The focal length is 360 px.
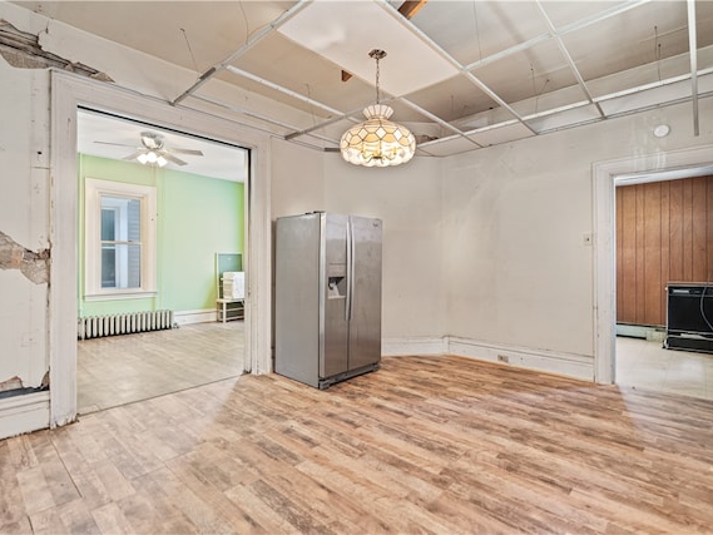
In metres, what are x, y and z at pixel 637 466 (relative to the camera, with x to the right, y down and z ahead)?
(1.74, 1.23, 2.24)

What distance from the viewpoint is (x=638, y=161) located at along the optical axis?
361 cm

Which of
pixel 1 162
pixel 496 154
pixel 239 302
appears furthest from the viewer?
pixel 239 302

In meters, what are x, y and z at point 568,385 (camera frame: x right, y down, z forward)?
(2.21, 1.23, 3.77)

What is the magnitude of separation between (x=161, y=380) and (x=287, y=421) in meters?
1.87

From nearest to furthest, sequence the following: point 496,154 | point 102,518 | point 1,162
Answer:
point 102,518 → point 1,162 → point 496,154

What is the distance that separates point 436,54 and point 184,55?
90.5 inches

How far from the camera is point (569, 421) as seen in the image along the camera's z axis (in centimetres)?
290

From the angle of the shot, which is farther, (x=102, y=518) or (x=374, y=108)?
(x=374, y=108)

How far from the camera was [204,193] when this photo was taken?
763 centimetres

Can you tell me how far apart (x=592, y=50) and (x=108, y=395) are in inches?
216

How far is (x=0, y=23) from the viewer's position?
2.58 metres

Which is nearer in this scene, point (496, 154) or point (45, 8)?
point (45, 8)

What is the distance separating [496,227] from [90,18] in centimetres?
448

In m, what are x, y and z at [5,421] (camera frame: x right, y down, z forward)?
(-2.51, 1.10, 2.59)

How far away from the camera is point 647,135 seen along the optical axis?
11.7 ft

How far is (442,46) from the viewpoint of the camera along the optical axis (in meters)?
3.17

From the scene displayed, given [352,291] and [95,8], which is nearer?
[95,8]

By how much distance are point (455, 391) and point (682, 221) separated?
5375mm

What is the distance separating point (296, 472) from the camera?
2174 mm

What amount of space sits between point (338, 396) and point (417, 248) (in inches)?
94.9

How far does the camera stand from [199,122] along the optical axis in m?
3.59

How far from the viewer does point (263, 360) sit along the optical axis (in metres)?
4.13
